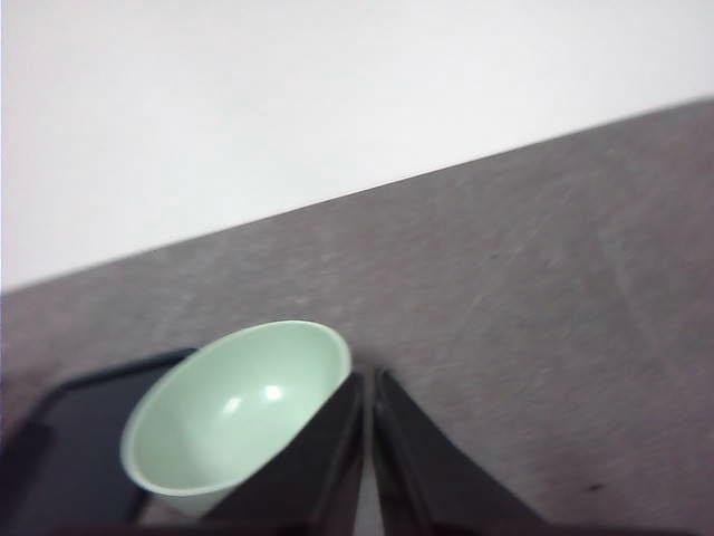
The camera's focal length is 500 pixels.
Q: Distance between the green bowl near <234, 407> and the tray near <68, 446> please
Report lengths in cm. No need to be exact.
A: About 14 cm.
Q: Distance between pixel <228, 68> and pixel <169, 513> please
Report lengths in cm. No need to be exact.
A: About 54 cm.
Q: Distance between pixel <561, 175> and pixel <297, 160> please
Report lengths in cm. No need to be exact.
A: About 35 cm.
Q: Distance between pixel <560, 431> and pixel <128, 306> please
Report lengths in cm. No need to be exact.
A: About 51 cm.
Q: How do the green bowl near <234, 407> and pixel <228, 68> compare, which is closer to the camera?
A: The green bowl near <234, 407>.
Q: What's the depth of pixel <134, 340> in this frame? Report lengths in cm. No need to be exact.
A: About 53 cm.
